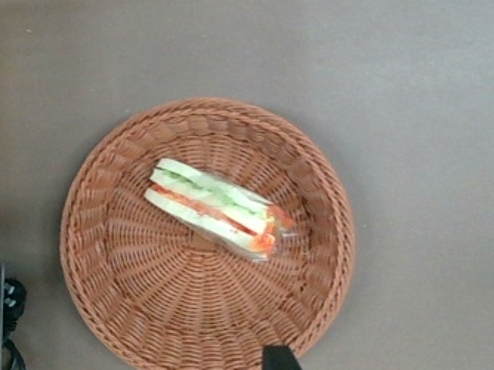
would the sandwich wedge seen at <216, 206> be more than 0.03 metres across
yes
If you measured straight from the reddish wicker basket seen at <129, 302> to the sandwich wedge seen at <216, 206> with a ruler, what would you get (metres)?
0.174 metres
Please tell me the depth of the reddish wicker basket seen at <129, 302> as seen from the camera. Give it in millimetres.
622 millimetres
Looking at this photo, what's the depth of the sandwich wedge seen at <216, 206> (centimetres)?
52.1 centimetres
